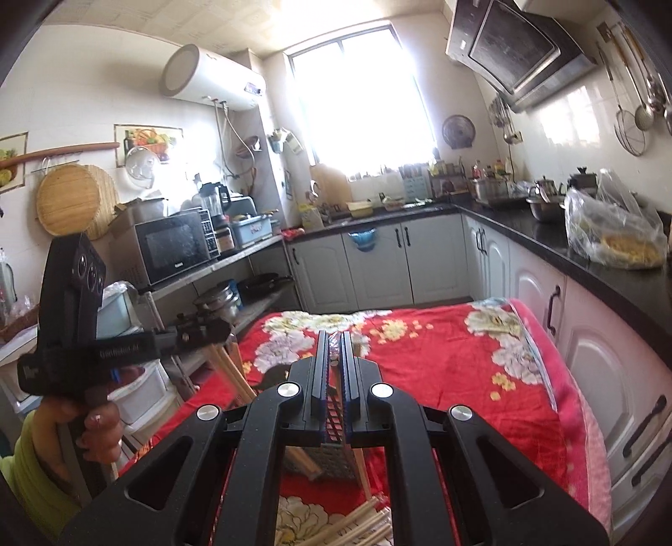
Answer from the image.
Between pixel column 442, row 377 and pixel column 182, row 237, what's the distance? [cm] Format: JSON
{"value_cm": 114.9}
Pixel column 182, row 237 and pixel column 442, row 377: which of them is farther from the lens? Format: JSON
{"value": "pixel column 182, row 237"}
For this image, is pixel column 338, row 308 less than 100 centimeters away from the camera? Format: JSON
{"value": false}
